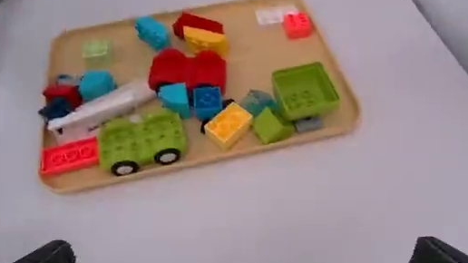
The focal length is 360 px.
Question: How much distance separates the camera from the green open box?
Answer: 42.8 cm

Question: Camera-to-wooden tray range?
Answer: 55.7 cm

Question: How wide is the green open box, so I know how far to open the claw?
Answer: 6.9 cm

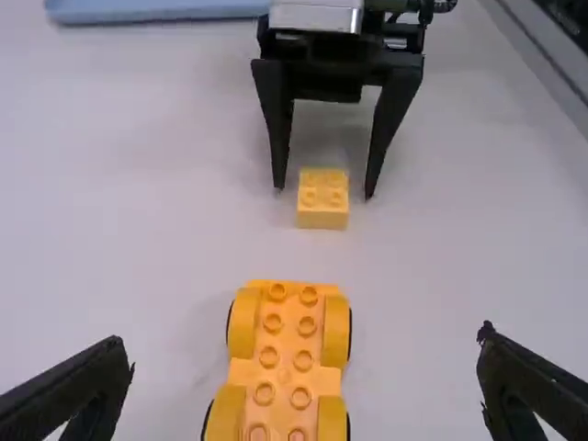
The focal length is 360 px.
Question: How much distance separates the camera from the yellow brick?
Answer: 22.7 cm

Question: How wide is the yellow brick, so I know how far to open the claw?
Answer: 3.2 cm

